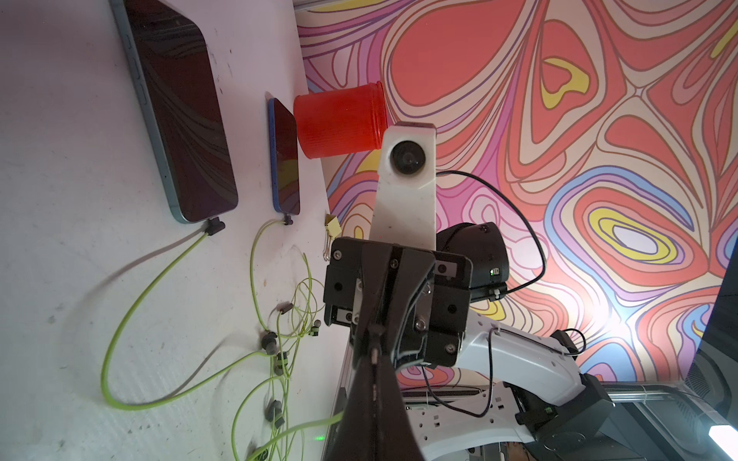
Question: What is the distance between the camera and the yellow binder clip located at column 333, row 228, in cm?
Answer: ~56.9 cm

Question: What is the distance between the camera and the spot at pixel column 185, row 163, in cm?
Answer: ~19.6 cm

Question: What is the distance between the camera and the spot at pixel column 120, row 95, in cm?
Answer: ~15.8 cm

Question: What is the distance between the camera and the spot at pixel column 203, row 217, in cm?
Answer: ~21.0 cm

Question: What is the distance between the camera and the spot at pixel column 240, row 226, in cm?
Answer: ~26.7 cm

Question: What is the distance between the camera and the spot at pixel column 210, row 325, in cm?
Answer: ~21.4 cm

